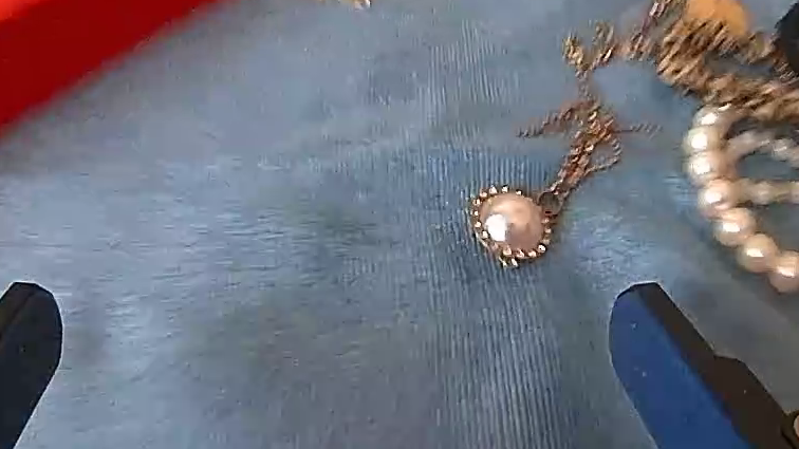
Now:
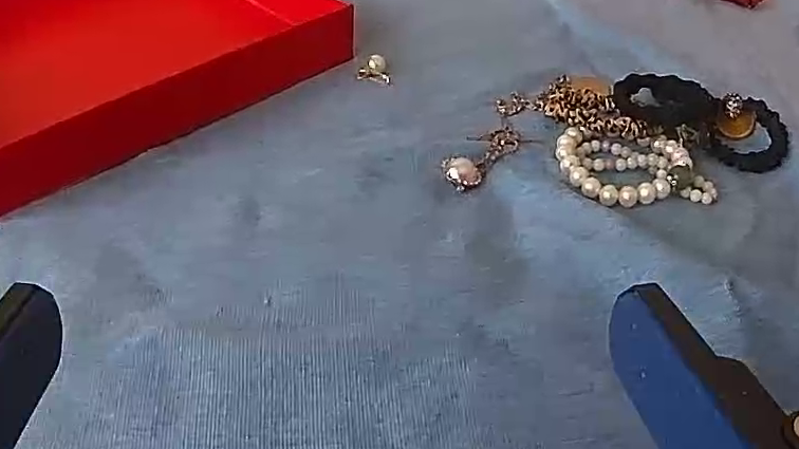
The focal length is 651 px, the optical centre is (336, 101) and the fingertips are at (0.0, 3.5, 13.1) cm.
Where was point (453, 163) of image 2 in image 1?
[495, 203]
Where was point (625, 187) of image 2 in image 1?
out of view
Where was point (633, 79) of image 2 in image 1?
[798, 13]
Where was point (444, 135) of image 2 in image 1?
[471, 124]
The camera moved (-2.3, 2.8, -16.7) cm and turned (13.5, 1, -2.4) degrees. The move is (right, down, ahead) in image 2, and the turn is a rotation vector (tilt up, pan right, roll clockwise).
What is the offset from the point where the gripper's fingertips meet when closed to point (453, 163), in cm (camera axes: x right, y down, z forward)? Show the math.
Match in image 1: (495, 203)
Lens distortion: small
With the camera's turn undone = (495, 203) rotated by (-13.5, -1, 2.4) degrees = (486, 376)
Shift in y = 376 - 163 = 213 px
Pixels from centre = 376 - 101 = 275 px
Depth = (focal length * move down - pixels from centre * move ahead) / shift = (651 * 2.8 - 275 * (-16.7)) / 213 = (1822.8 - (-4592.5)) / 213 = 6415.3 / 213 = 30.1 cm
Right of the camera = (x - centre x) * depth / focal length = (453 - 336) * 30.1 / 651 = 5.4 cm
Down from the camera = (y - centre y) * depth / focal length = (163 - 101) * 30.1 / 651 = 2.9 cm
From the fingertips = (right, down, depth) - fingertips = (5.4, 2.9, 30.1) - (0.0, 3.5, 13.1) = (5.4, -0.6, 17.0) cm
Between the fingers? no
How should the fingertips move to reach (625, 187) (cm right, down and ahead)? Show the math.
Match in image 1: out of view, so can't triangulate
Estimated depth: about 27.2 cm
Right of the camera: about 13.1 cm
Down from the camera: about 3.9 cm
From the fingertips = (right, down, depth) - fingertips = (13.1, 3.9, 27.2) - (0.0, 3.5, 13.1) = (13.1, 0.4, 14.1) cm
Between the fingers? no
